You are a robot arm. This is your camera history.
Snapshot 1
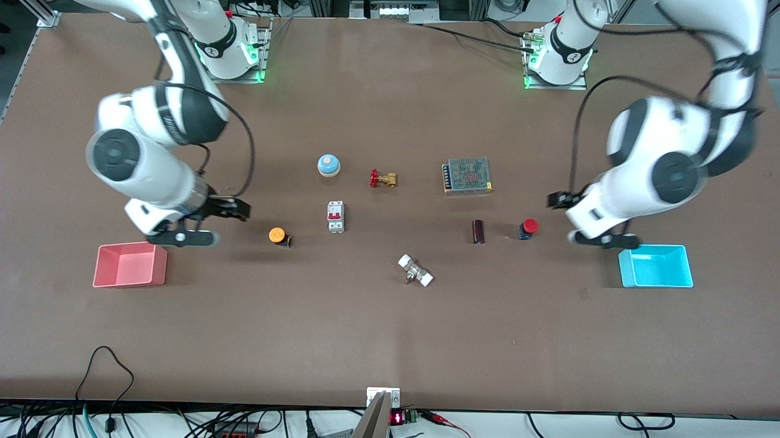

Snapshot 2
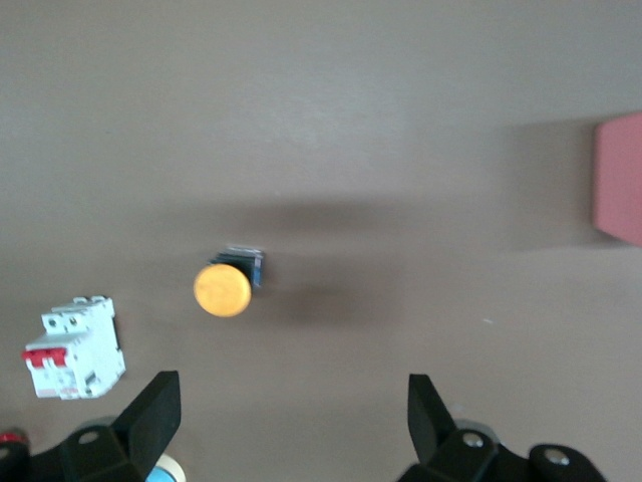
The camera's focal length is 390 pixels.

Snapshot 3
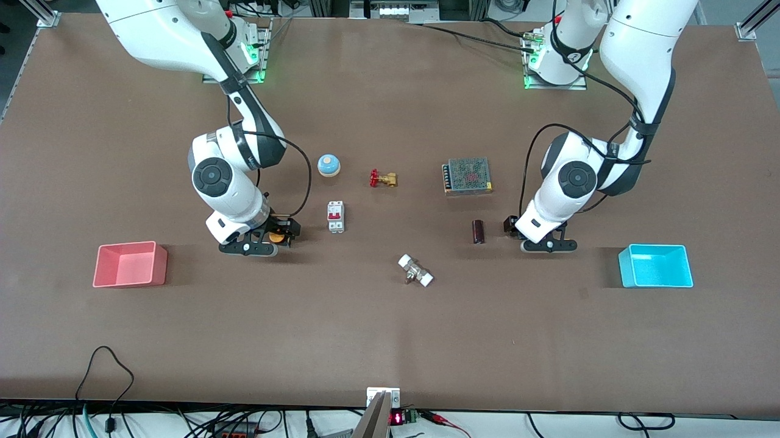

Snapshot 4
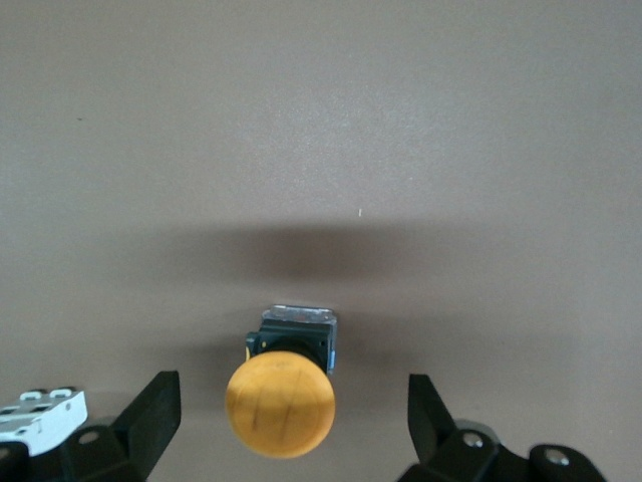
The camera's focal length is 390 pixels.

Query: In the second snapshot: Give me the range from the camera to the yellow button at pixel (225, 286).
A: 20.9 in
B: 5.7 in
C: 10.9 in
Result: C
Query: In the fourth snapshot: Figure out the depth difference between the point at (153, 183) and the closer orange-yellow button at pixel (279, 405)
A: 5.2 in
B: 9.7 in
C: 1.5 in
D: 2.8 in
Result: D
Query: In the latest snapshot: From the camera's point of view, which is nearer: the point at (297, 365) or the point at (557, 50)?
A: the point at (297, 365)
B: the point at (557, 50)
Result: A
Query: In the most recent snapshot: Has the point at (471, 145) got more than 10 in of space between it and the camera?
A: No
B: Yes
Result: A
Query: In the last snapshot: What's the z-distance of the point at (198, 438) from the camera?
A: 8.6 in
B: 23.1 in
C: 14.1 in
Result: A
